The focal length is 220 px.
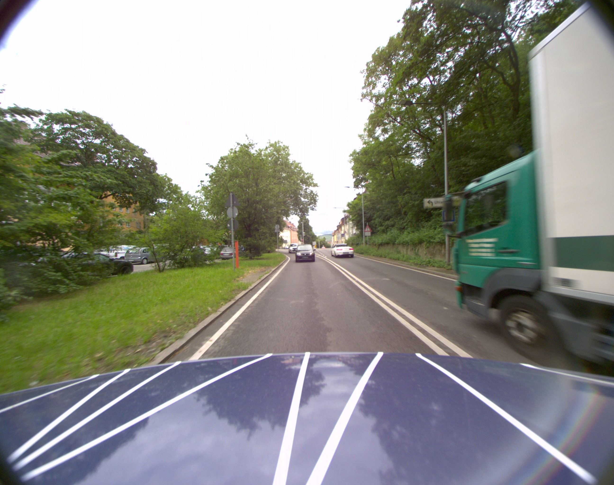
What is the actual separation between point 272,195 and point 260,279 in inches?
469

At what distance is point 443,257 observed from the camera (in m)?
11.9

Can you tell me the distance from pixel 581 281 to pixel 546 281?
0.30 metres

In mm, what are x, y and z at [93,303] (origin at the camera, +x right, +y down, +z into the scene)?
(-5921, 1609, 5955)

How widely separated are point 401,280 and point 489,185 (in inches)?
271

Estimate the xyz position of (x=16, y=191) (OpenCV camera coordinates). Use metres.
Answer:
(-7.67, -1.40, 5.67)

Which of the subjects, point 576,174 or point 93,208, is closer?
point 576,174

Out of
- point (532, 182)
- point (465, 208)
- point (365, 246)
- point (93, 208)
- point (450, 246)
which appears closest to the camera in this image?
point (532, 182)

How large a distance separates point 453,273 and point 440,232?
5.40 meters

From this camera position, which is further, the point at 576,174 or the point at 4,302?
the point at 4,302

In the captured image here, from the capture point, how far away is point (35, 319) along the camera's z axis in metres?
4.77

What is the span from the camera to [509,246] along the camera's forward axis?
2648 mm

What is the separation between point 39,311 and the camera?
5.57 meters

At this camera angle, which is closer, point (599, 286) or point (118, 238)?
point (599, 286)

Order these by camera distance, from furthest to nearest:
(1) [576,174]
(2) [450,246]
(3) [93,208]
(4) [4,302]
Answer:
(2) [450,246] > (3) [93,208] > (4) [4,302] > (1) [576,174]

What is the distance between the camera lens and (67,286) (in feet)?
21.1

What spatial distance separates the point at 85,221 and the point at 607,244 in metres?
13.1

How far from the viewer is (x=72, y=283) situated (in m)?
6.79

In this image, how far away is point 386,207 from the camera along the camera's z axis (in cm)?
2289

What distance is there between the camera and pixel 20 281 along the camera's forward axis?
5725 millimetres

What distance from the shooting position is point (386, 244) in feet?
67.6

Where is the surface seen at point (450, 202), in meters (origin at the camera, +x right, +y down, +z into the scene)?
(7.00, -2.10, 10.57)

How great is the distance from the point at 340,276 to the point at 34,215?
10853 millimetres
